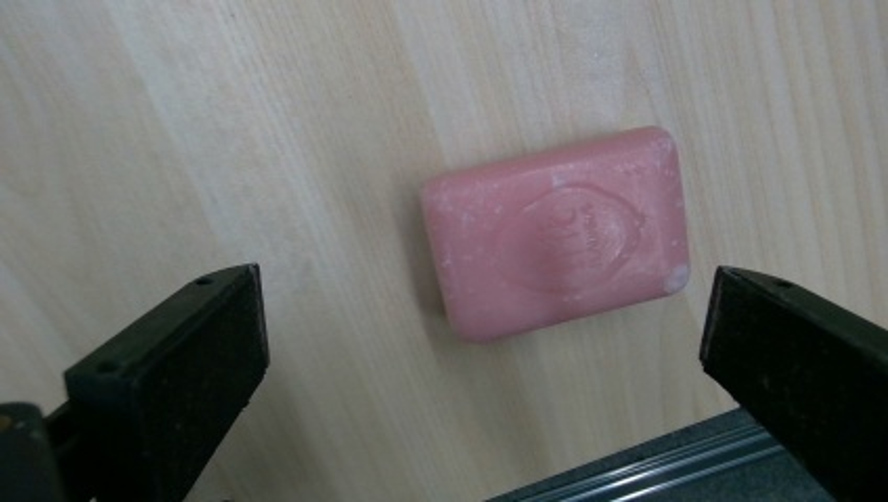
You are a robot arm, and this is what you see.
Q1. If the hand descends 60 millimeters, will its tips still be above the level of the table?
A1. no

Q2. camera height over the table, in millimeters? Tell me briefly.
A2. The camera is 156 millimeters above the table.

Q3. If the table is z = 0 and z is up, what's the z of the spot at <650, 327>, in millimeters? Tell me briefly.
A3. Measured up from the table, the spot at <650, 327> is at 0 millimeters.

